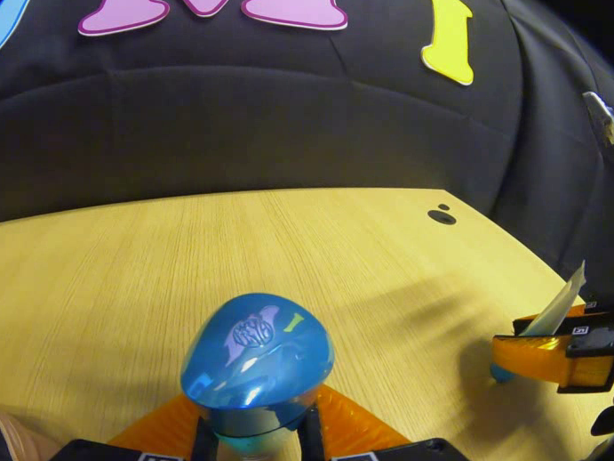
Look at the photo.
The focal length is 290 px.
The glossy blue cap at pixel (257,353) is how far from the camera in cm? 7.9 centimeters
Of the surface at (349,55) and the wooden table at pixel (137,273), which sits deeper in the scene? the surface at (349,55)
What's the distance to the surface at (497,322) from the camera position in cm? 25.4 centimeters
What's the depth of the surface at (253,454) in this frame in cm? 9.8 centimeters
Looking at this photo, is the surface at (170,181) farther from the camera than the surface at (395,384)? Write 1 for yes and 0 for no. 1
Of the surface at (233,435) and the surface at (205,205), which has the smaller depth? the surface at (233,435)
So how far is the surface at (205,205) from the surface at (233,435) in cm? 38.2 centimeters
